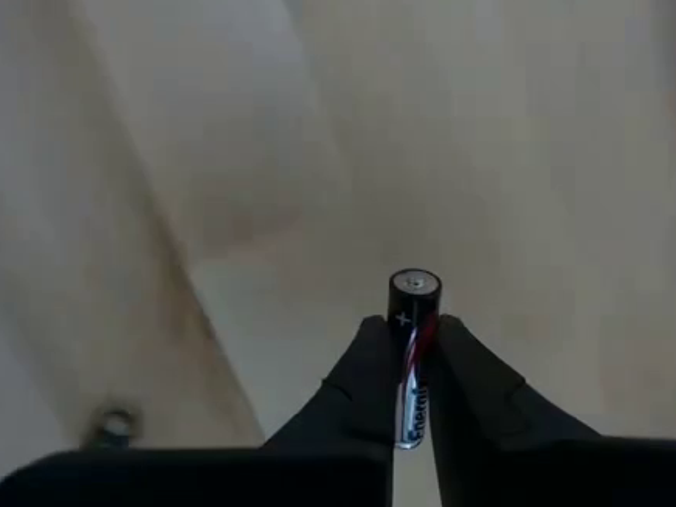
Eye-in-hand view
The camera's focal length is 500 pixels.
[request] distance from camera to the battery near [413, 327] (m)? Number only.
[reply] 0.092
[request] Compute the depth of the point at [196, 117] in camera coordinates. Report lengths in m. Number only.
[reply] 0.111
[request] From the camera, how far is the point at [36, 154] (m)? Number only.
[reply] 0.111
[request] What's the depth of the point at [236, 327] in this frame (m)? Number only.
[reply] 0.124
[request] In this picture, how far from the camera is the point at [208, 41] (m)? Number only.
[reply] 0.108
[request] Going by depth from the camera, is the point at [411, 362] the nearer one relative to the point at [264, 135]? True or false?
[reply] True
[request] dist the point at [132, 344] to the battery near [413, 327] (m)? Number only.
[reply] 0.071
